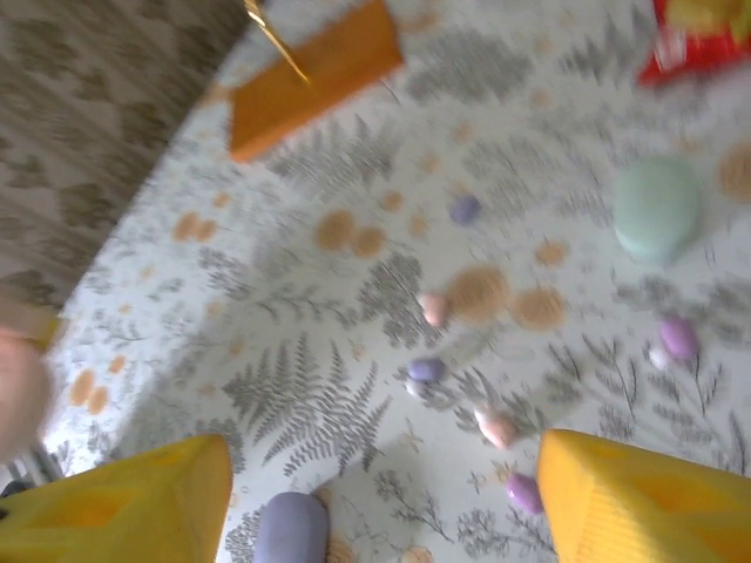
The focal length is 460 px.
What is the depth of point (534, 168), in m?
0.323
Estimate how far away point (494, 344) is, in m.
0.285
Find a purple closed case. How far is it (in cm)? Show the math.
Position in the image: (291, 529)
Opposite edges: (258, 527), (329, 527)
Apparent span = 329 - 258 = 71 px
Physical span ~ 4.4 cm
Depth = focal length * physical span / apparent span = 460 * 4.4 / 71 = 28.5 cm
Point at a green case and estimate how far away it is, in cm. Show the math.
Position in the image: (657, 210)
Opposite edges: (655, 264), (660, 155)
Apparent span = sqrt((660 - 655)**2 + (264 - 155)**2) = 109 px
Physical span ~ 6.2 cm
Depth = focal length * physical span / apparent span = 460 * 6.2 / 109 = 26.2 cm
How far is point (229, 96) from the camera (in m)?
0.595
